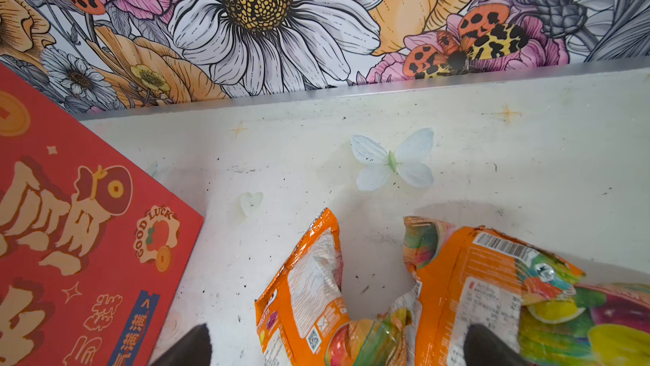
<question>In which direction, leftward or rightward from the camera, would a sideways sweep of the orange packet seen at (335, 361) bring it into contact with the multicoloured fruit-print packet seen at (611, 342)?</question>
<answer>rightward</answer>
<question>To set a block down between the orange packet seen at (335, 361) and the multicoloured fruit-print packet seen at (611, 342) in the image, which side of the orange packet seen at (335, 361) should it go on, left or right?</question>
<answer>right</answer>
